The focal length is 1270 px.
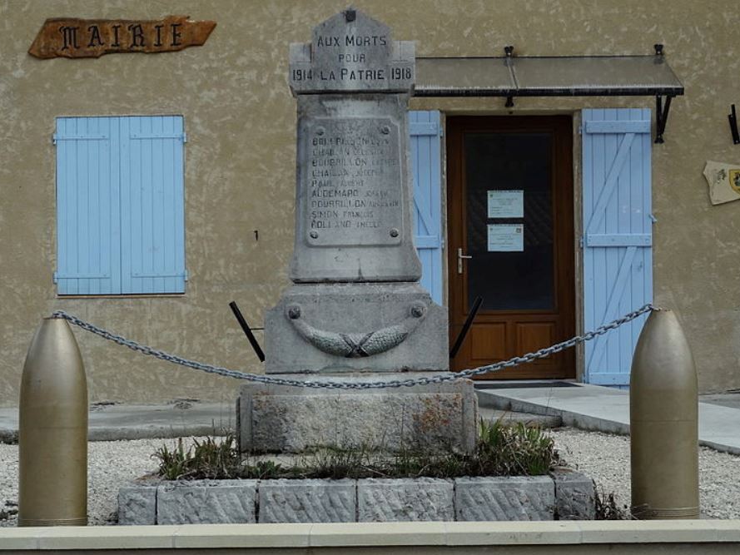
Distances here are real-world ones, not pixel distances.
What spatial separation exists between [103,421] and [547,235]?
13.4ft

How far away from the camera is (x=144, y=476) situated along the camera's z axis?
5.30 meters

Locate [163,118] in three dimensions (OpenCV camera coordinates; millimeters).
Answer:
(-1701, -1310, 10493)

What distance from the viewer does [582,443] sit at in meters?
7.61

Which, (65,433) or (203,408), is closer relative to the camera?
(65,433)

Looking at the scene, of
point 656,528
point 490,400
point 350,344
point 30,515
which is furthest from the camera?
point 490,400

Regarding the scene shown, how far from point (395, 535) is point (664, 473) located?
4.53 ft

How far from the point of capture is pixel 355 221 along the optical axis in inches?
237

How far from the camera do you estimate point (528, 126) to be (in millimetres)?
10775

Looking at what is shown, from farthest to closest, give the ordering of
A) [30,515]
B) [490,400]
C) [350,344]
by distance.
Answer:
[490,400], [350,344], [30,515]

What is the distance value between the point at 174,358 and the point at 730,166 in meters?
6.56

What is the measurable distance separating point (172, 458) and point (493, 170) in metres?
6.07

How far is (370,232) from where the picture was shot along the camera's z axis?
6.01 m

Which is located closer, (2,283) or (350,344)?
(350,344)

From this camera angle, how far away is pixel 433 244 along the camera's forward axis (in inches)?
411

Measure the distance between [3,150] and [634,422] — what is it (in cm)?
706

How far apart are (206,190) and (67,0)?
76.8 inches

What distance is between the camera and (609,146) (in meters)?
10.5

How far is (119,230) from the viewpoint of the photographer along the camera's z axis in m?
10.5

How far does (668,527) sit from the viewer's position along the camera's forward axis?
158 inches

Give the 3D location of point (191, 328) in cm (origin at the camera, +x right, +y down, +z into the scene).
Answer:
(-147, 42, 1049)

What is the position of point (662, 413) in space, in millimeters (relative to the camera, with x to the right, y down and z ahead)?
(1118, 522, 4862)
